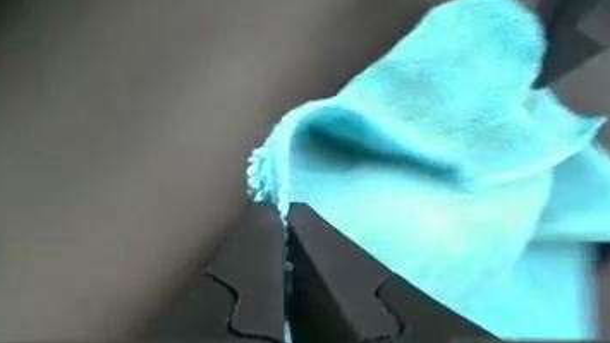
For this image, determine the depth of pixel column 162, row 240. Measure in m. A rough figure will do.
0.24 metres
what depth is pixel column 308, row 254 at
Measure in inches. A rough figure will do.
3 inches
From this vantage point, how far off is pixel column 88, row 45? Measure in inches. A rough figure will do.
10 inches
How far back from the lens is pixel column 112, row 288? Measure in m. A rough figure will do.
0.23 metres
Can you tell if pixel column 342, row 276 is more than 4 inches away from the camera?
nope
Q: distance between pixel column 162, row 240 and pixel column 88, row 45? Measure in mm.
106 millimetres
